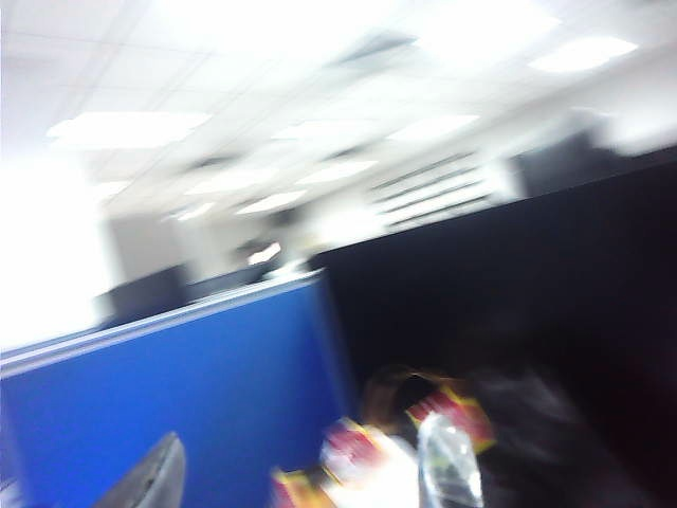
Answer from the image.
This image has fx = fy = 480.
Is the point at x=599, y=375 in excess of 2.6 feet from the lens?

no

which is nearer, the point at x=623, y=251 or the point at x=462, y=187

point at x=623, y=251

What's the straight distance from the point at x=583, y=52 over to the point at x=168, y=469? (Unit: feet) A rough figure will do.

17

